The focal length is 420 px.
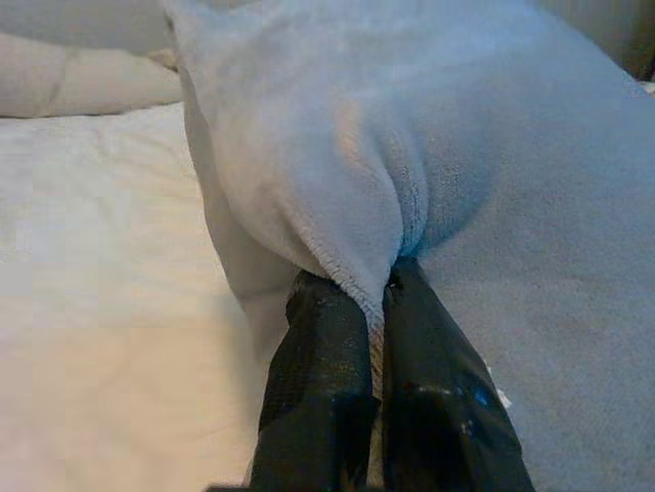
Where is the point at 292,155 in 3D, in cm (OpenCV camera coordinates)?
(-0.8, -1.8, 8.4)

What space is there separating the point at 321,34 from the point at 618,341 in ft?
0.398

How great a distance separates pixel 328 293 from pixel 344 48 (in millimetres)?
87

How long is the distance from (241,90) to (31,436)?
1.008ft

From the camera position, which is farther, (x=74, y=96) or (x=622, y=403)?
(x=74, y=96)

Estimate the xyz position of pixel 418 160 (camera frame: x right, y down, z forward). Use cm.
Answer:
(1.9, -1.9, 9.2)

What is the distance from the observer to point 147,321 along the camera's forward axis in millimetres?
387

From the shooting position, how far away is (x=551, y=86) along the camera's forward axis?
112mm

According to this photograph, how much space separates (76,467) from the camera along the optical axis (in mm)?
279

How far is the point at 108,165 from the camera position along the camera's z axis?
26.04 inches

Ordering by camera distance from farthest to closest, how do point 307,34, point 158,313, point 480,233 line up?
point 158,313, point 307,34, point 480,233

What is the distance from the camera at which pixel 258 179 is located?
0.085 m

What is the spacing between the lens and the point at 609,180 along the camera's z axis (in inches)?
4.06

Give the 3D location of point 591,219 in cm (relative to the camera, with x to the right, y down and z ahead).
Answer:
(6.3, -0.7, 10.1)

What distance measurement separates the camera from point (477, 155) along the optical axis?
0.100 m

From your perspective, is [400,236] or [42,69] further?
[42,69]

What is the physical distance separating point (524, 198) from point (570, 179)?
0.043 ft

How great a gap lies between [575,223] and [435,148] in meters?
0.040

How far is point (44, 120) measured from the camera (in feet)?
2.756

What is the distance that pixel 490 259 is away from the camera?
0.100m

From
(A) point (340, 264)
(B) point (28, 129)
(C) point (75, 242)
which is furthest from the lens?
(B) point (28, 129)

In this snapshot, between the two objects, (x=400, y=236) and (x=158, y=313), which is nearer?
(x=400, y=236)

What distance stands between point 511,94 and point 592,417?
0.250ft
